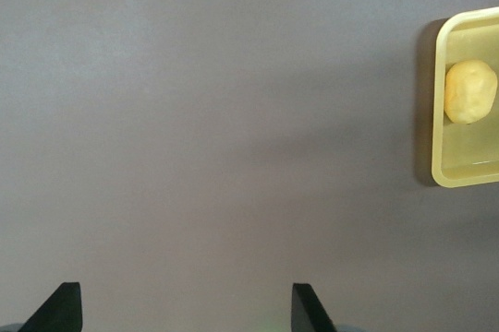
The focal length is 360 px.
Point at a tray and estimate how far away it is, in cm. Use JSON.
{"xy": [465, 163], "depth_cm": 58.0}
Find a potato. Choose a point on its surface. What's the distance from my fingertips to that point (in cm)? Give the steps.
Where the fingertips would meet: at (187, 306), depth ≈ 16.4 cm
Potato: at (470, 90), depth ≈ 51.1 cm
Forward = object depth − fingertip depth = 51.1 − 16.4 = 34.7 cm
Right of the fingertips ≈ 38.6 cm
Down from the fingertips ≈ -17.9 cm
Distance = √(forward² + right² + down²) = √(34.7² + 38.6² + (-17.9)²) = 54.9 cm
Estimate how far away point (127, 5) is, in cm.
51.4
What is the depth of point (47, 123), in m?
0.565
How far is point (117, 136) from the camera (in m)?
0.570
